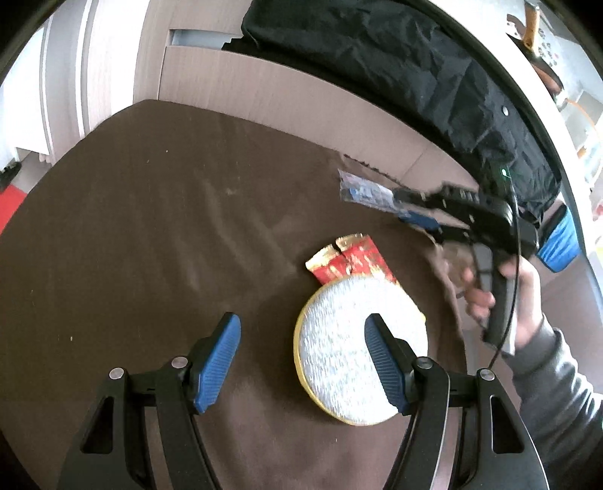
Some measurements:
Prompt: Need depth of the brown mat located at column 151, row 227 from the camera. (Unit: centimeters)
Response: 15.0 cm.

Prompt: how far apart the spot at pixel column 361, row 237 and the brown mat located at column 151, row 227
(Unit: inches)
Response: 7.1 in.

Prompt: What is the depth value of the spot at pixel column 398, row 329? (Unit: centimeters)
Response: 15.4 cm.

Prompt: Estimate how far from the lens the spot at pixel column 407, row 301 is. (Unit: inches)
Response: 6.6 in.

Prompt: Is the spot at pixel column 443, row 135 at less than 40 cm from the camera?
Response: Yes.

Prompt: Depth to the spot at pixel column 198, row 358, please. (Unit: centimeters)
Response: 7.4 cm.

